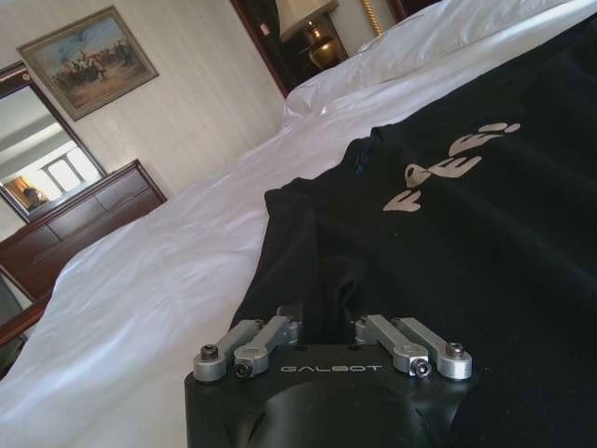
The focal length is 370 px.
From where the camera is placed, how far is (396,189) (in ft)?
1.192

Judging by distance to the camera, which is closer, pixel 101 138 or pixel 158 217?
pixel 158 217

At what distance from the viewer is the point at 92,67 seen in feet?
9.676

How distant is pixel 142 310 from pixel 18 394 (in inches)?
6.66

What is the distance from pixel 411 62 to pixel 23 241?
2.685 meters

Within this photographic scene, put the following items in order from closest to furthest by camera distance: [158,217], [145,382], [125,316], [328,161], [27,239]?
1. [145,382]
2. [125,316]
3. [328,161]
4. [158,217]
5. [27,239]

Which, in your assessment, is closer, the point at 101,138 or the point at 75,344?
the point at 75,344

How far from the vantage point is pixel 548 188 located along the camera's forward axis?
0.220 meters

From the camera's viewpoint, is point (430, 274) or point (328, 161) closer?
point (430, 274)

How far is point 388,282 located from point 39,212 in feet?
10.961

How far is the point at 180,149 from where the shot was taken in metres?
3.314

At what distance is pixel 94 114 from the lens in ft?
9.822

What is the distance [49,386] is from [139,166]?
2.631 meters

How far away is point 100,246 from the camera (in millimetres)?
1196

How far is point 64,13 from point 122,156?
114.1cm

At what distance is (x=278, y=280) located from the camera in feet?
0.900

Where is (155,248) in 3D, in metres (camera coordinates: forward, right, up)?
(0.664, -0.263, -0.035)

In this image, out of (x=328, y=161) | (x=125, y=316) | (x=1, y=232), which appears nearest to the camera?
(x=125, y=316)

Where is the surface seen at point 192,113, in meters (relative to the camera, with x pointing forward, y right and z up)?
(3.335, -0.981, 1.050)

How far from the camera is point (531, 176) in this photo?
0.239m

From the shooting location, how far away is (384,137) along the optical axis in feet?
1.632

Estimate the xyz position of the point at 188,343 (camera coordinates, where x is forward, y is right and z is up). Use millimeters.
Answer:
(299, -91, -93)

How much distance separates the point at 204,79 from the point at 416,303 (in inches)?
140.91
